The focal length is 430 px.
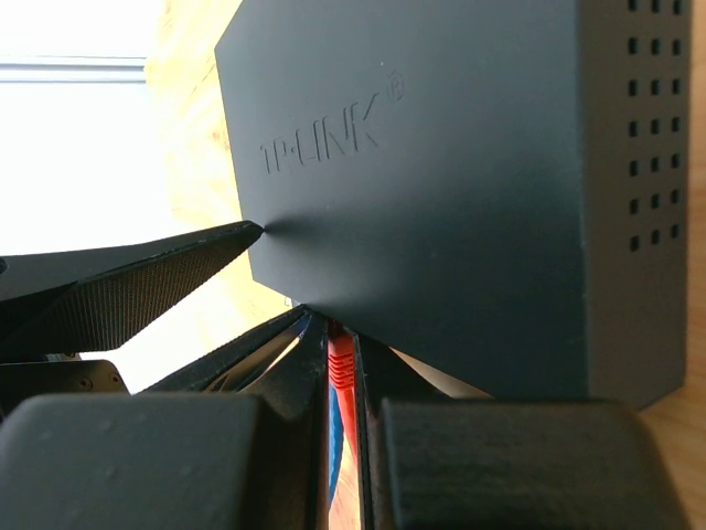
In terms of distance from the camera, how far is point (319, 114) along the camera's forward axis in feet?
0.34

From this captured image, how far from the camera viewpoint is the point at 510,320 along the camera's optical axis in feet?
0.21

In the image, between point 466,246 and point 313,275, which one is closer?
point 466,246

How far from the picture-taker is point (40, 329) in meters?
0.12

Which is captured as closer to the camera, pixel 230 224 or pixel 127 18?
pixel 230 224

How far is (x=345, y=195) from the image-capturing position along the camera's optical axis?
0.328 ft

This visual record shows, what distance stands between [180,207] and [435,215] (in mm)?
510

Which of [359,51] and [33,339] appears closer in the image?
[359,51]

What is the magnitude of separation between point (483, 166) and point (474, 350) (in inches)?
1.21

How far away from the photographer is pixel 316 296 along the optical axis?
130 millimetres

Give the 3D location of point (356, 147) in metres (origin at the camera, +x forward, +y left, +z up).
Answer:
(0.092, -0.002, 0.025)

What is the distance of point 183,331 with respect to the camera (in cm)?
71.1

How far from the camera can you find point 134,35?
485 mm

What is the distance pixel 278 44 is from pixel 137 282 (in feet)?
0.28

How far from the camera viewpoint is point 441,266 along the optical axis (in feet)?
0.25

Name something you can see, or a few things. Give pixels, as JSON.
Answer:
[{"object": "red plug", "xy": [340, 364]}]

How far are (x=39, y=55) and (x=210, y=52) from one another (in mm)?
382

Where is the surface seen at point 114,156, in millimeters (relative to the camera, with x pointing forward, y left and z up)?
(634, 350, 160)
